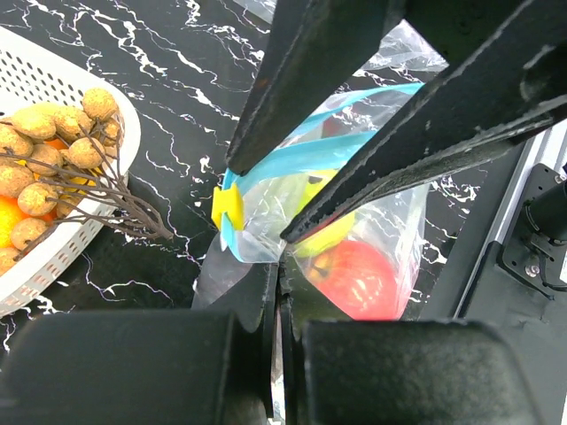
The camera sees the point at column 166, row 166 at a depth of 382mm.
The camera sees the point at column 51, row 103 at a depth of 332mm.
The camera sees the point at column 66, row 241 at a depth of 241mm.
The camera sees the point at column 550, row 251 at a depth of 415mm.
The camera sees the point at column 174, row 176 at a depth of 378mm.
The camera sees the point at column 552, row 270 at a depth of 405mm.
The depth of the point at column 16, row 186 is 239mm.
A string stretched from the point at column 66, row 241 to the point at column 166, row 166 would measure 160mm.
